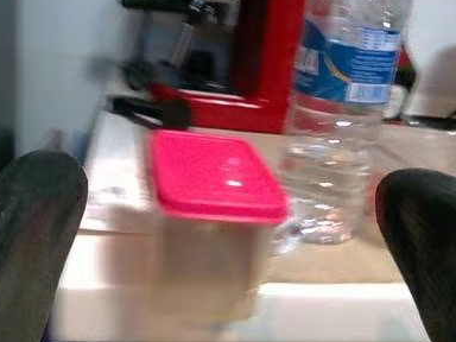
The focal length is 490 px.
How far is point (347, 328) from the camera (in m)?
0.28
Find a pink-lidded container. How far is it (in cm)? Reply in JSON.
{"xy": [221, 200], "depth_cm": 20.9}
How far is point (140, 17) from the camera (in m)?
0.74
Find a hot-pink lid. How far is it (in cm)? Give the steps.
Position in the image: (208, 176)
Edge pixels: (153, 172), (276, 181)
Apparent size = √((276 - 153)² + (181 - 172)²) = 123 px
Real size ≈ 6.0 cm
Depth = focal length · real size / apparent size = 490 · 6.0 / 123 = 23.9 cm
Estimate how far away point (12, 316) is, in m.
0.07
